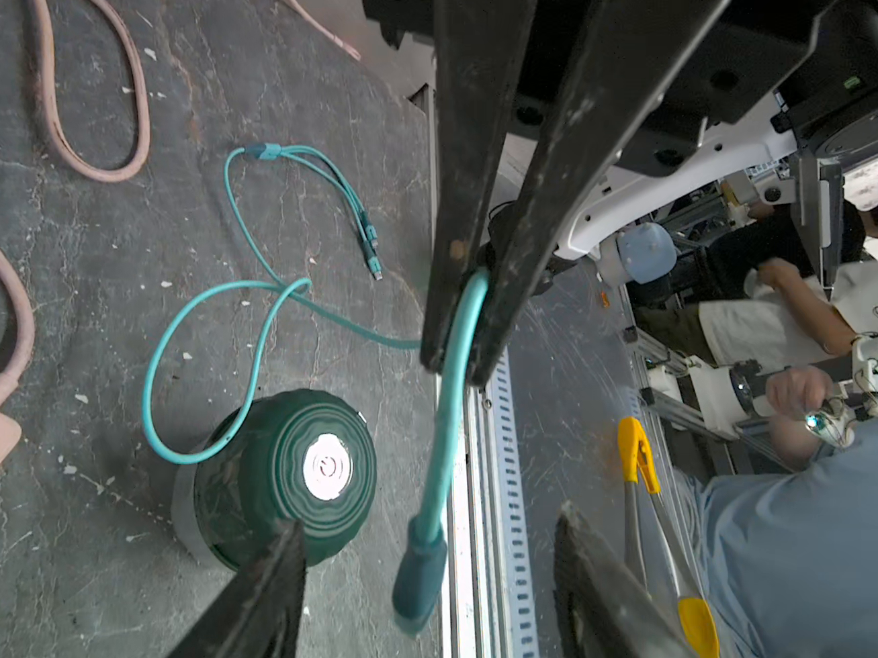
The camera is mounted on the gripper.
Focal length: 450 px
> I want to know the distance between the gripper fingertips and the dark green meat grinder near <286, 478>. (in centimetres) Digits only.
13.9
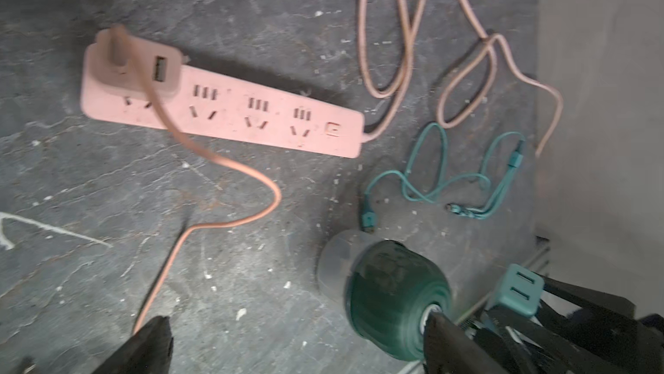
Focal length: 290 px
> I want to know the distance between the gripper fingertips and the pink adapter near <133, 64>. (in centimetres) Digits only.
14.1
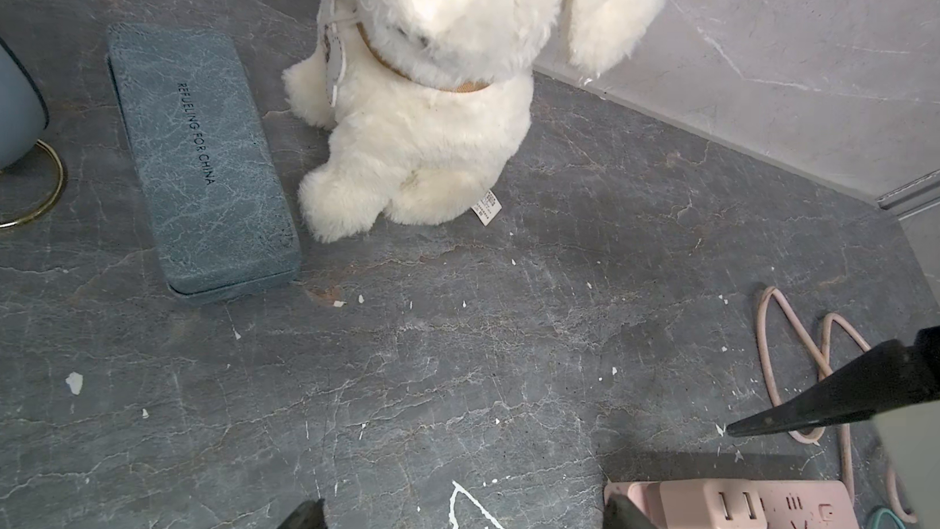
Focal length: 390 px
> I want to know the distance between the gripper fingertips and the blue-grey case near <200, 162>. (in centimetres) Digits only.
22.5
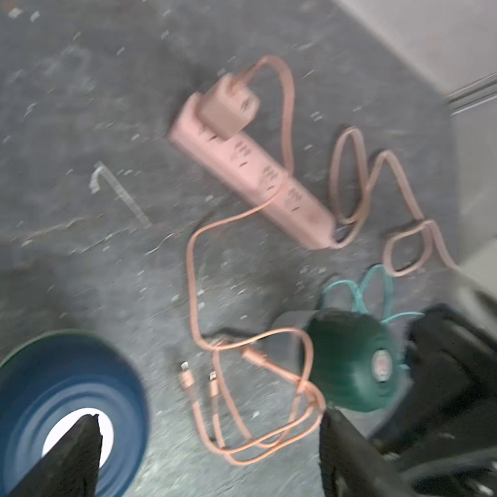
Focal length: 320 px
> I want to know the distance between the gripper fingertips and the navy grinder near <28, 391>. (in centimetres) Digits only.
9.7
